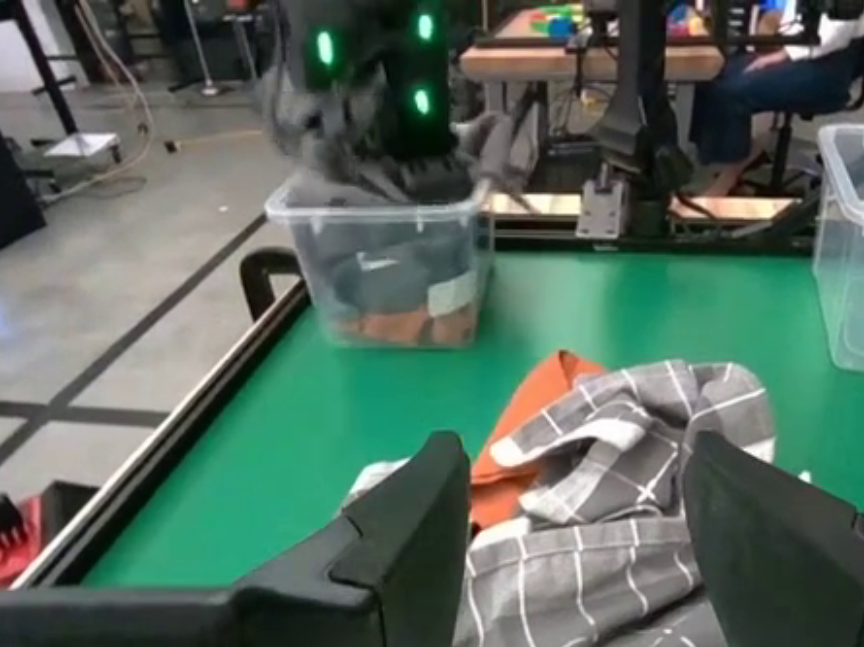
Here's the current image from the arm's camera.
Question: If the robot was trying to centre the grey-checked towel at x=585, y=612, did its aim overshoot to the left?
Answer: yes

Question: Would cropping away the left half of this picture keep the part of the grey-checked towel at x=585, y=612 in view?
Answer: yes

